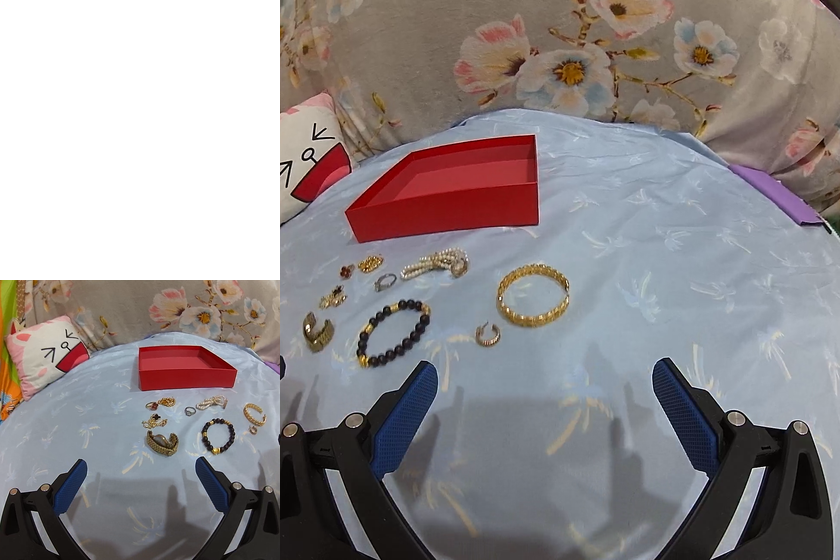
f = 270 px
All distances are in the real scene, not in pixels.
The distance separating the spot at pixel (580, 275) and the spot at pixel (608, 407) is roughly 117 mm.
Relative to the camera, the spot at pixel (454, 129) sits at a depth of 536 mm.
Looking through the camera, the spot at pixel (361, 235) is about 264 mm away.
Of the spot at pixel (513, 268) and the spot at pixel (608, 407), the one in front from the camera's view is the spot at pixel (608, 407).
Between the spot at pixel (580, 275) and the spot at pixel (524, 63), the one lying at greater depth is the spot at pixel (524, 63).
